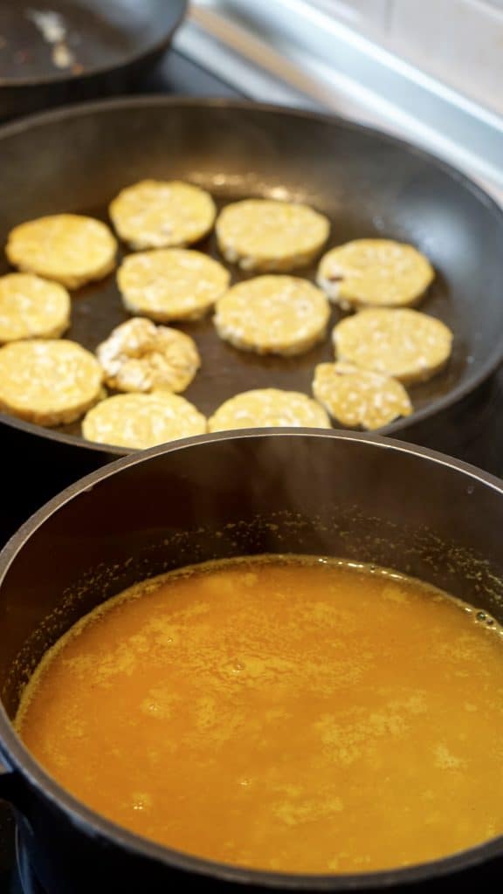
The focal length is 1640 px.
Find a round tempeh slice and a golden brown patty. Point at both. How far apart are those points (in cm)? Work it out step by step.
Round tempeh slice: pixel (142, 420), depth ≈ 85.2 cm
Golden brown patty: pixel (268, 410), depth ≈ 85.4 cm
Gap across the image ≈ 6.6 cm
Depth gap = 85.4 - 85.2 = 0.2 cm
Total distance = √(gap across the image² + depth gap²) = √(6.6² + 0.2²) = 6.6 cm
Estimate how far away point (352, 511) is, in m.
0.71
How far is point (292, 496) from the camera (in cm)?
70.4
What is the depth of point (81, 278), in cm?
95.3
